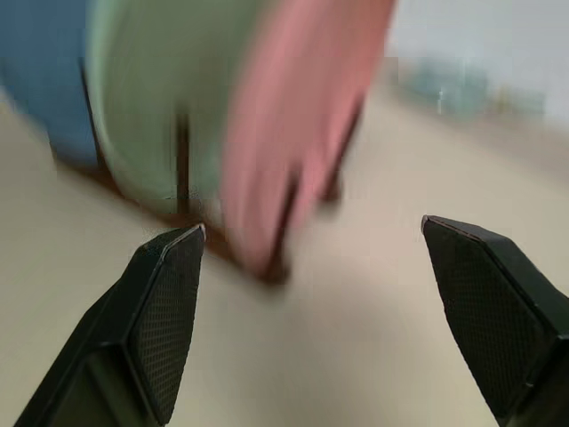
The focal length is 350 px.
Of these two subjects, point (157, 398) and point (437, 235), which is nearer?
point (157, 398)

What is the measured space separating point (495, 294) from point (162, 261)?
0.219 ft

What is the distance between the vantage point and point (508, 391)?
65 millimetres

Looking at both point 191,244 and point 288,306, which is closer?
point 191,244

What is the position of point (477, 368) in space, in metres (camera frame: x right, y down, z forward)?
(0.042, 0.033, 0.074)

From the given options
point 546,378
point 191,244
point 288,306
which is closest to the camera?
point 546,378

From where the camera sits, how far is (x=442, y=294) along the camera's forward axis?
9.1 cm

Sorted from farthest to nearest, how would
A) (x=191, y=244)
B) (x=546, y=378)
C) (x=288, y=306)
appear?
(x=288, y=306), (x=191, y=244), (x=546, y=378)

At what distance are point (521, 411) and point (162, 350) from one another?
0.223ft

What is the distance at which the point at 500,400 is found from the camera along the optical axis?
0.221ft

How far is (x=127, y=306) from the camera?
6.1 cm

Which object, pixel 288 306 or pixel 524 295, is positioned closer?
pixel 524 295

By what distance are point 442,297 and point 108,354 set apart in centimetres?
7.9

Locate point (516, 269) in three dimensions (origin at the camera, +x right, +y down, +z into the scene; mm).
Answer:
(45, 11, 67)

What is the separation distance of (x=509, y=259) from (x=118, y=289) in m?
0.076

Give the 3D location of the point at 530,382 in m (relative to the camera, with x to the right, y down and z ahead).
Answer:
(0.044, 0.030, 0.061)

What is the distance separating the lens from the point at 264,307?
0.230 meters

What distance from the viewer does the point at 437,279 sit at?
0.094 meters

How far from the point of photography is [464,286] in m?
0.079

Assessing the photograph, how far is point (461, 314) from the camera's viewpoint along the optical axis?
0.080m

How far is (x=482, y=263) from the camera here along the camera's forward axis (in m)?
0.072

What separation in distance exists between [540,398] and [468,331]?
18 mm
